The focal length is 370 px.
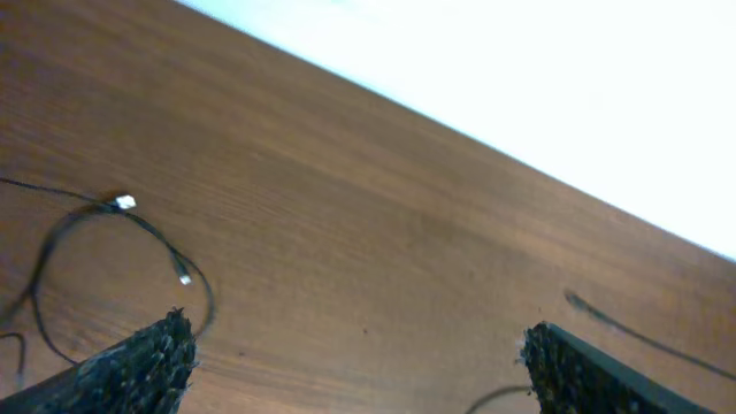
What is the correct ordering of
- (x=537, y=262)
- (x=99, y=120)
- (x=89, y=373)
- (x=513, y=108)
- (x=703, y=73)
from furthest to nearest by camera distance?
1. (x=537, y=262)
2. (x=513, y=108)
3. (x=99, y=120)
4. (x=703, y=73)
5. (x=89, y=373)

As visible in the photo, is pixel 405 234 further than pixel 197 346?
Yes

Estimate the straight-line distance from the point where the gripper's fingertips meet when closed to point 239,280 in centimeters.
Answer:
37.3

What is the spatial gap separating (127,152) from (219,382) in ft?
0.923

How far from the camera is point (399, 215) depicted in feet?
1.713

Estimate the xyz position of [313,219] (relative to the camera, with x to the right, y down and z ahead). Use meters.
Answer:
(-0.072, 0.014, 0.481)

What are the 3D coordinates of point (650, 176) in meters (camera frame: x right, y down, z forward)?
(0.429, -0.048, 0.564)

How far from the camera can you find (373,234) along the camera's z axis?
19.76 inches

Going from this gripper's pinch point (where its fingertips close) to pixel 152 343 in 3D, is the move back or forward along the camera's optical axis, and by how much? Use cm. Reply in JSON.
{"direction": "back", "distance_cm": 1.8}

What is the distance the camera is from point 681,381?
0.607m

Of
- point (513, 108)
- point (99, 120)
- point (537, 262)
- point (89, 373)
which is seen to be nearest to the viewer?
point (89, 373)

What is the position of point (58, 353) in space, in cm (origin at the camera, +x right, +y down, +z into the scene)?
(-30.5, 14.3, 36.3)

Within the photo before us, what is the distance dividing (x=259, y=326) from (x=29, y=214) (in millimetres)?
265

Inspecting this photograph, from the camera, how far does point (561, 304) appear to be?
0.571 meters

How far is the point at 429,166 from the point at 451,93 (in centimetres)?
10.8

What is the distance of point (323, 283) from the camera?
464mm

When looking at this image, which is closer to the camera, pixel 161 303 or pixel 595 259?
pixel 161 303

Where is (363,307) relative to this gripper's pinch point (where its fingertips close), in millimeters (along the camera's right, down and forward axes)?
(-6, 92, 377)

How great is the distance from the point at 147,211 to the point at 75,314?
124 mm

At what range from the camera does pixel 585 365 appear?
76 millimetres

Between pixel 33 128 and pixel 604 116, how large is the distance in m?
0.680

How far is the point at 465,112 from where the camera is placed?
1.801ft

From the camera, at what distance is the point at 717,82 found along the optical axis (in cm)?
39.2

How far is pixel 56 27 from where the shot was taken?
1.453 feet

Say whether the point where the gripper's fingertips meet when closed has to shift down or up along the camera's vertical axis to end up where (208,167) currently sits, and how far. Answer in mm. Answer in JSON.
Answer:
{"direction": "up", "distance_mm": 83}

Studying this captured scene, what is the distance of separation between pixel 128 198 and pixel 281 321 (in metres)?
0.223

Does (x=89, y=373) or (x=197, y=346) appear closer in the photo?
(x=89, y=373)
